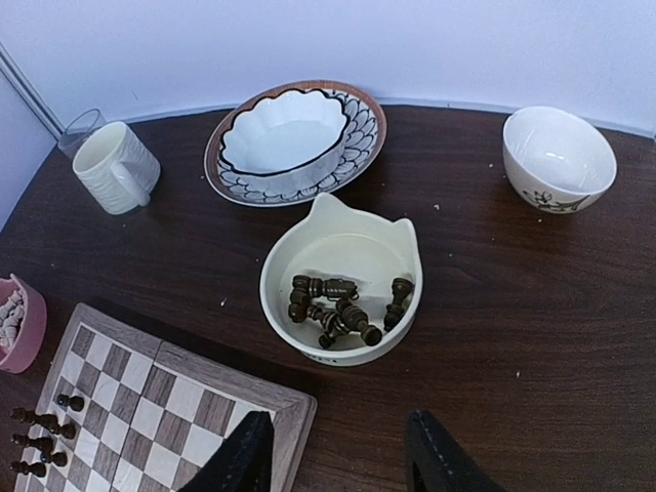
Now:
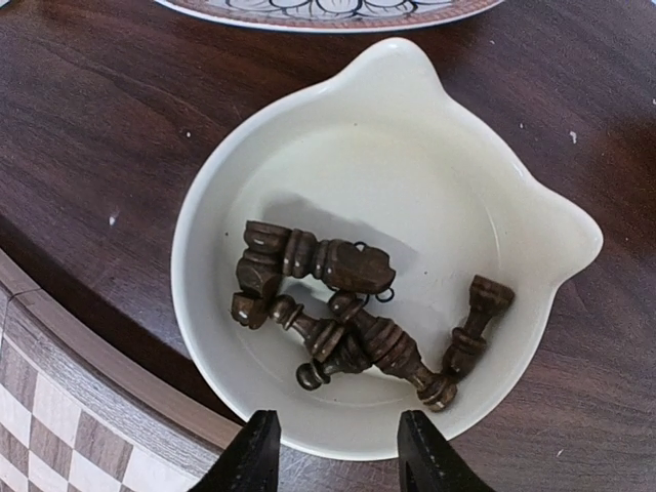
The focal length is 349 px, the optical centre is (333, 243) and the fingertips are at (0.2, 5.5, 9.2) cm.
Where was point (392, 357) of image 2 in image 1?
[356, 319]
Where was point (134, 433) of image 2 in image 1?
[237, 391]
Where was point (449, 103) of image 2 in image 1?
[353, 210]
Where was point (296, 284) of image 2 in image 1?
[317, 304]
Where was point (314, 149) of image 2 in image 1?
[312, 250]
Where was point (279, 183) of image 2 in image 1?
[301, 267]
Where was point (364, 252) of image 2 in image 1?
[342, 282]
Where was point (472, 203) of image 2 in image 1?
[385, 251]
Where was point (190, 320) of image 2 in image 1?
[273, 320]
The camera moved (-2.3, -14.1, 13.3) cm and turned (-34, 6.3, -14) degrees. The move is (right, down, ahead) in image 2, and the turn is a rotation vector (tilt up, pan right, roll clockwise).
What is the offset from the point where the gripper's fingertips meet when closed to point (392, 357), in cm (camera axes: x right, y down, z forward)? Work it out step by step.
Same point in image 1: (356, 319)
Lens distortion: small
Corrected for the turn = (356, 319) rotated by (34, -6.3, 14) degrees = (324, 105)
Parallax in y = 105 - 357 = -252 px
Pixels from centre = 105 - 243 = -138 px
Depth = (focal length * move down - pixels from centre * move ahead) / parallax = (349 * (-14.1) - (-138) * 13.3) / (-252) = (-4920.9 - (-1835.4)) / (-252) = -3085.5 / (-252) = 12.2 cm
Right of the camera ≈ 2.2 cm
Down from the camera ≈ 4.2 cm
From the fingertips = (right, down, depth) - fingertips = (2.2, 4.2, 12.2) - (0.2, 5.5, 9.2) = (2.0, -1.3, 3.0) cm
Would closing now pinch that exact spot? no
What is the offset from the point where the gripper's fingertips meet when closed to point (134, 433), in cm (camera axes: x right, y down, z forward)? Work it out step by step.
Same point in image 1: (237, 391)
Lens distortion: too large to triangulate
Depth by eye ≈ 11.7 cm
Right of the camera ≈ -8.5 cm
Down from the camera ≈ 8.1 cm
From the fingertips = (right, down, depth) - fingertips = (-8.5, 8.1, 11.7) - (0.2, 5.5, 9.2) = (-8.7, 2.6, 2.5) cm
Would closing now pinch that exact spot? no
